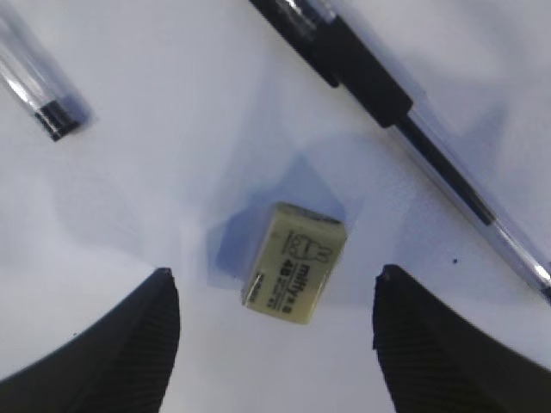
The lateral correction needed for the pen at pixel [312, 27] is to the right.
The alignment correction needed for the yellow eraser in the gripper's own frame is one centimetre to the right and one centimetre up.
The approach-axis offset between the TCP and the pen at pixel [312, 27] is one centimetre.
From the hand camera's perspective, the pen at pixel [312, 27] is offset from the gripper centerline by seven centimetres up.
